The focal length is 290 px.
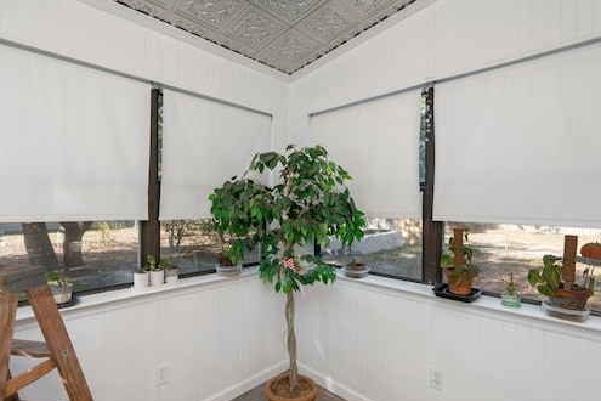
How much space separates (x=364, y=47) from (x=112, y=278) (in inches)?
96.3

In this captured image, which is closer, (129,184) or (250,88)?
(129,184)

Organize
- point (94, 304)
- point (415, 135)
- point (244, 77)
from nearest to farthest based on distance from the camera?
1. point (94, 304)
2. point (415, 135)
3. point (244, 77)

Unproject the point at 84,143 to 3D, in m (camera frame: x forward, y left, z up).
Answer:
(1.70, 1.29, 0.33)

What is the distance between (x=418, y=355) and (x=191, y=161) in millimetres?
2089

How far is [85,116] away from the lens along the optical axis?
5.61 feet

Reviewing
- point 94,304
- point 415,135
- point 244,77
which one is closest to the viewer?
point 94,304

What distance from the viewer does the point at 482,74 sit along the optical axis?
177cm

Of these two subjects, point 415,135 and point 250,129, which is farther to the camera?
point 250,129

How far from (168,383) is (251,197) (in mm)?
1380

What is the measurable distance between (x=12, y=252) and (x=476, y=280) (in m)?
2.70

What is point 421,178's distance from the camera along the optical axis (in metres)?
2.02

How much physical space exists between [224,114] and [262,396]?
2.30 metres

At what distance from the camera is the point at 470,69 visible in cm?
178

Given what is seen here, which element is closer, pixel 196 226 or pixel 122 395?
pixel 122 395

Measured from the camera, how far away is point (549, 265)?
1.55m

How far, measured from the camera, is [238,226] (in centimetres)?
197

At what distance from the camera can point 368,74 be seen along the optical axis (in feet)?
7.40

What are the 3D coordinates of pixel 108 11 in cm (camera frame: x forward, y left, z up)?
(179, 118, 116)

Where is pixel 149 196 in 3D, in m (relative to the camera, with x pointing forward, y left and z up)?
(1.99, 1.05, 0.03)

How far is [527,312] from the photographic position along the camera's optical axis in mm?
1542

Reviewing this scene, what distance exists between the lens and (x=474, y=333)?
170cm

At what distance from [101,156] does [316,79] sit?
5.92ft
